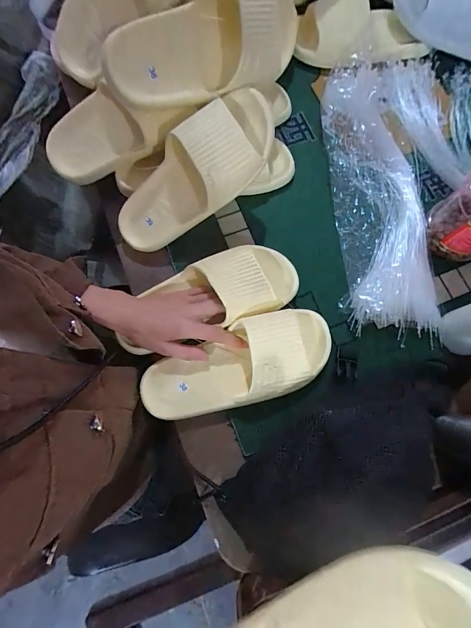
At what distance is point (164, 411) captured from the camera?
15.76 inches

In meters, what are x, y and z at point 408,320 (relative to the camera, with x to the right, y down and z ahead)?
(0.238, 0.009, 0.438)

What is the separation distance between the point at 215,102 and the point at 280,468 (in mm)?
450

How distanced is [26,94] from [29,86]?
0.02m

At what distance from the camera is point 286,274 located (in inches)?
17.50

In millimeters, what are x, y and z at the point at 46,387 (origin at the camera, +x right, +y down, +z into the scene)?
(-148, 58, 250)

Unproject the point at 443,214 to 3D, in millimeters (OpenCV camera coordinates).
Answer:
(297, -143, 455)

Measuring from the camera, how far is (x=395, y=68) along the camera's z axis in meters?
0.56

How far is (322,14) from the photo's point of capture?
0.61 meters

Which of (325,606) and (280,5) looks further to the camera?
(280,5)

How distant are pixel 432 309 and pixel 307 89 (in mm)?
433

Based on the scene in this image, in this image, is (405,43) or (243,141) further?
(405,43)

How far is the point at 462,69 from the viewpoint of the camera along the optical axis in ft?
1.90

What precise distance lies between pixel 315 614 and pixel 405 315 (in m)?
0.35

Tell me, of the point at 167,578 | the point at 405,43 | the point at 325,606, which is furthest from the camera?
the point at 167,578

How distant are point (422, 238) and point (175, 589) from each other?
3.846 feet

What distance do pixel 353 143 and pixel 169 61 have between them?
0.30 m

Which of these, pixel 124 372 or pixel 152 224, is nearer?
pixel 124 372

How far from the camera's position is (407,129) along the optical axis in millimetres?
532

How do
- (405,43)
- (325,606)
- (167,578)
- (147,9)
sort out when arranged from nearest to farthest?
1. (325,606)
2. (147,9)
3. (405,43)
4. (167,578)

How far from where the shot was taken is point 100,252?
0.71m

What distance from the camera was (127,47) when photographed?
0.42 meters

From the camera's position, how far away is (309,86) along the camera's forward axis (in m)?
0.56
